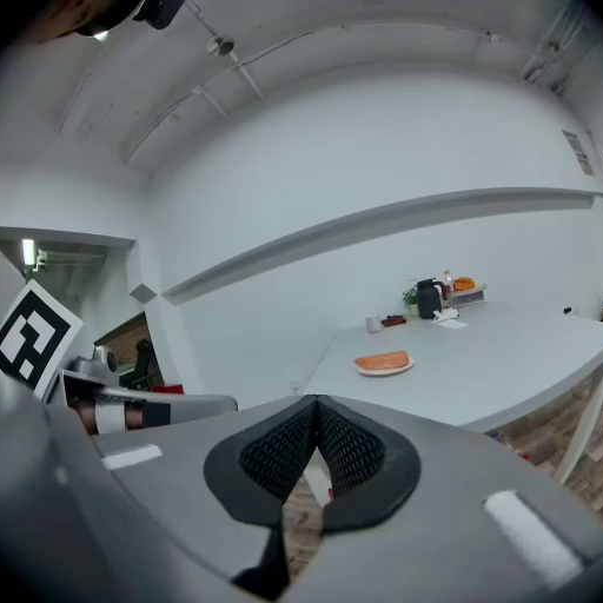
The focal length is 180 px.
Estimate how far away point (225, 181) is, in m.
1.21
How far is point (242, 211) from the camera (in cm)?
118.6
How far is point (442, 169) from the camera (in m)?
0.85
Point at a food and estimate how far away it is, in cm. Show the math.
Location: (385, 362)
Opposite edges: (357, 365), (409, 358)
Size in the image = sqrt((409 - 357)^2 + (365 - 358)^2) = 52 px
Physical size: about 15.6 cm
Depth = focal length * physical size / size in the image = 180 * 15.6 / 52 = 54.0 cm
